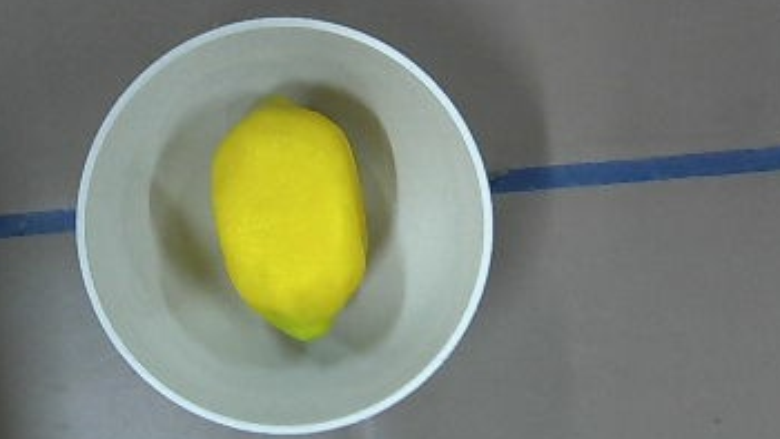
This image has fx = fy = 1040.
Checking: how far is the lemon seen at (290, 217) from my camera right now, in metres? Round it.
Approximately 0.40 m.
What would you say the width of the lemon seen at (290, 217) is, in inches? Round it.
Approximately 2 in.
